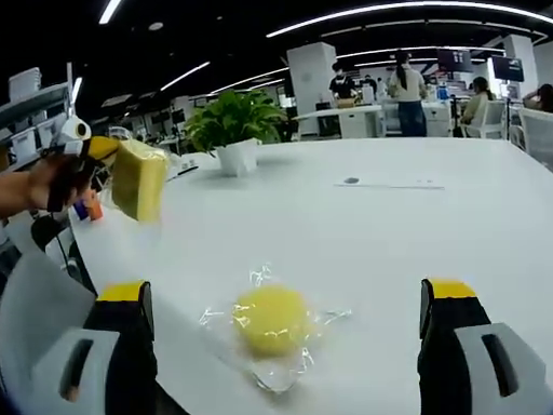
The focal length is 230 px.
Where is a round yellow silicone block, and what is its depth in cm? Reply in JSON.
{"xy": [273, 321], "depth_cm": 19.7}
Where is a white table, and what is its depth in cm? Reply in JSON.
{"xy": [458, 232], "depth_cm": 30.2}
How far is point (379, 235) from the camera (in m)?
0.361
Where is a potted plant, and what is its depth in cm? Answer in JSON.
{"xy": [229, 125], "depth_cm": 76.3}
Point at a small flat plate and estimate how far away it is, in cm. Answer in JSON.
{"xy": [387, 184], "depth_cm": 55.3}
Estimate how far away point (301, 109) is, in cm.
540.4
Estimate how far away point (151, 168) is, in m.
0.225
